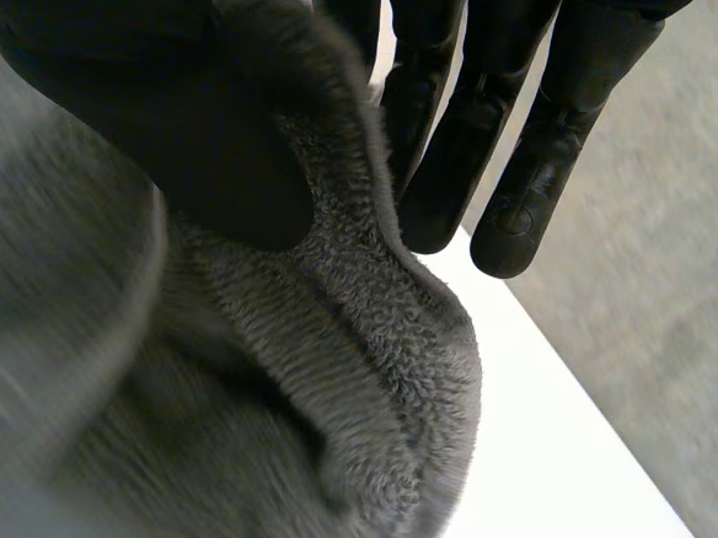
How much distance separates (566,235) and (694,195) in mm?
133

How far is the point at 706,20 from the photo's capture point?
1.753ft

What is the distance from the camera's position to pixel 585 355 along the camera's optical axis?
1.773ft

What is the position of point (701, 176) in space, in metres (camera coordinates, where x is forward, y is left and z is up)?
(0.505, -0.359, 0.097)

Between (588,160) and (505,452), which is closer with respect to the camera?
(505,452)

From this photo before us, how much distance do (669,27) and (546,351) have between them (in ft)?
1.326

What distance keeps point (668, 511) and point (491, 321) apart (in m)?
0.234

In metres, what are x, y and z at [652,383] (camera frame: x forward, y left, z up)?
(0.494, -0.299, -0.117)

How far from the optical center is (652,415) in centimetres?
48.8

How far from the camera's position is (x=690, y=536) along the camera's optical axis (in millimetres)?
439

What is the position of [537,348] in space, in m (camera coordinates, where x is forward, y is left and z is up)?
(0.535, -0.197, -0.087)

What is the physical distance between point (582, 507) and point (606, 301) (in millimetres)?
240

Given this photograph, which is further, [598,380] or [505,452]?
[598,380]

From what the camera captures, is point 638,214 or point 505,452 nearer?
point 505,452

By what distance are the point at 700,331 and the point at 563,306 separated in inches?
5.29

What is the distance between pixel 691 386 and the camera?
472 mm

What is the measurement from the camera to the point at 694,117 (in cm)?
52.1

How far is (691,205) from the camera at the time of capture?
50.5 cm

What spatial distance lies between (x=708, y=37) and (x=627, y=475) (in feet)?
1.557

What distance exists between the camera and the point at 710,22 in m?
0.531

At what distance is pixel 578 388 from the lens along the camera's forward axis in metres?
0.521
